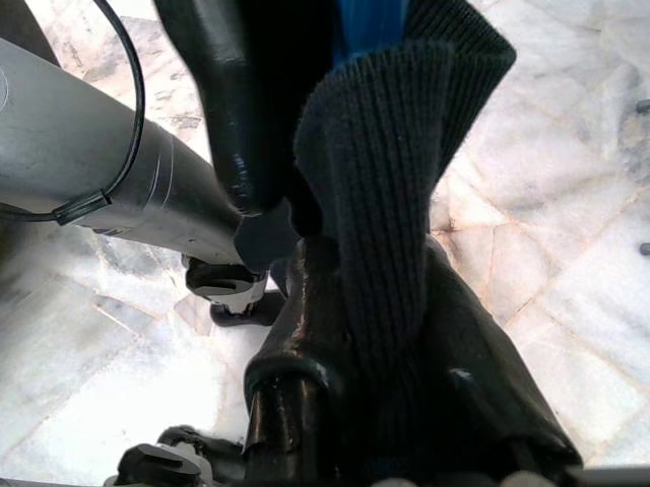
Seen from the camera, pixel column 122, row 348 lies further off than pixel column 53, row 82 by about 545 millimetres.
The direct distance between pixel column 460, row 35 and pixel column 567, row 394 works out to 852 millimetres.
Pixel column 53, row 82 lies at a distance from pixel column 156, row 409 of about 651 millimetres.
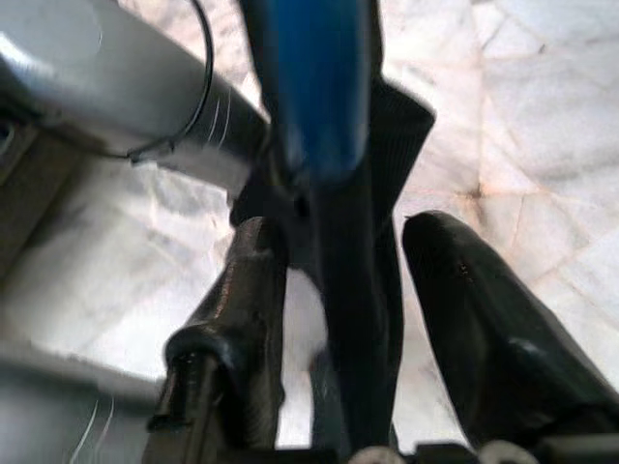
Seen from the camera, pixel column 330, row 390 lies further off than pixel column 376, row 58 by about 41 millimetres.
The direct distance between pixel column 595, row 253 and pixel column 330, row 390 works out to 871 millimetres.
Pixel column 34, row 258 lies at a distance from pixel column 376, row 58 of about 1026 millimetres.
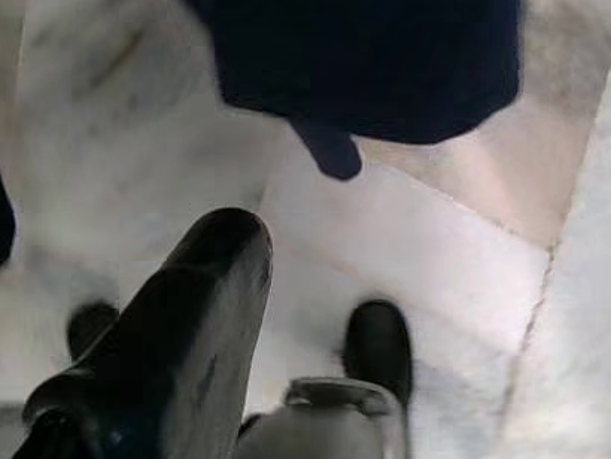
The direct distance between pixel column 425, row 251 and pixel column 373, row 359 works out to 120 millimetres.
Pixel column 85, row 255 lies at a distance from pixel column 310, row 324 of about 255 millimetres.
